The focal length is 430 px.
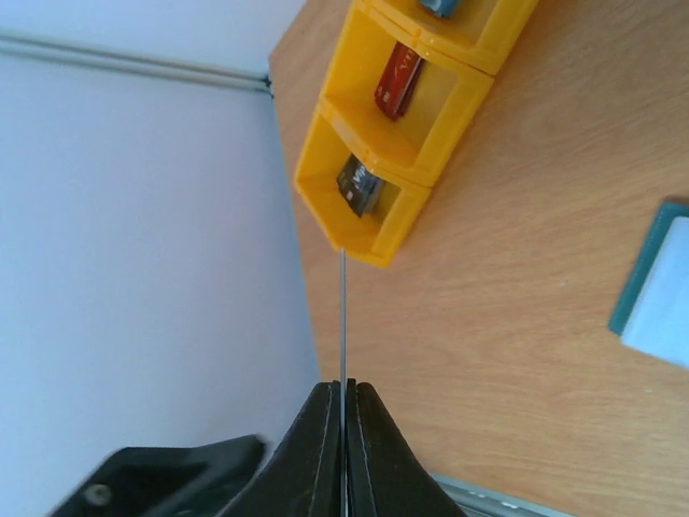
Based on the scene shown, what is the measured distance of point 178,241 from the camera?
707 mm

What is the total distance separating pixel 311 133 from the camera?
0.531 metres

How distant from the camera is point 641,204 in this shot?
0.306 meters

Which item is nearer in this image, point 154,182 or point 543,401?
point 543,401

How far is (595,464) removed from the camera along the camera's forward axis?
0.346 meters

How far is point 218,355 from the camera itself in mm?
706

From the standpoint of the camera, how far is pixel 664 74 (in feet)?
0.948

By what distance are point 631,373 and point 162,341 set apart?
0.611 metres

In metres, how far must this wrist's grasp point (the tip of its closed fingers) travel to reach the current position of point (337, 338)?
0.576

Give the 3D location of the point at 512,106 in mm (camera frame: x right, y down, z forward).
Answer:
(157, -137, 385)

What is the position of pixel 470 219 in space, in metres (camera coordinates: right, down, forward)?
(0.133, -0.037, 0.434)

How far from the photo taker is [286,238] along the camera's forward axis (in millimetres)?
821

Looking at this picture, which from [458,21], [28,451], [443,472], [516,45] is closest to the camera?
[516,45]

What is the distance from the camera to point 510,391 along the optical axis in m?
0.410

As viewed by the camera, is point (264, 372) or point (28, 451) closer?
point (28, 451)

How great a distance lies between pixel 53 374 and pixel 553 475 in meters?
0.624

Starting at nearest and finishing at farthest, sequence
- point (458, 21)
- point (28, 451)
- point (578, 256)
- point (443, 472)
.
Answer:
1. point (578, 256)
2. point (458, 21)
3. point (443, 472)
4. point (28, 451)

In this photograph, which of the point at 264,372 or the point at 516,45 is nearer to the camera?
the point at 516,45

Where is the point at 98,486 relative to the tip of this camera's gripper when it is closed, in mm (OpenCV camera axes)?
(-83, 44, 46)

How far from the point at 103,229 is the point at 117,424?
0.954 feet

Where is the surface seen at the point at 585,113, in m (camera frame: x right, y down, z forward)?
(0.194, -0.113, 0.333)

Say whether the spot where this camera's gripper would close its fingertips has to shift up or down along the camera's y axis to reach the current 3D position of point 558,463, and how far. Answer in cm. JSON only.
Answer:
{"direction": "down", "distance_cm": 15.2}

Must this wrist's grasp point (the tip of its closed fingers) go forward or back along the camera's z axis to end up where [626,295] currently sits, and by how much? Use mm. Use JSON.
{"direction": "forward", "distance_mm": 221}

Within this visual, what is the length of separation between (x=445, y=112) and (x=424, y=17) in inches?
3.79

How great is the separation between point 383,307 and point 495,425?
198 millimetres

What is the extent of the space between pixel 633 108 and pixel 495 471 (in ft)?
1.167

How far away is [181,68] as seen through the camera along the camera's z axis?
2.471ft
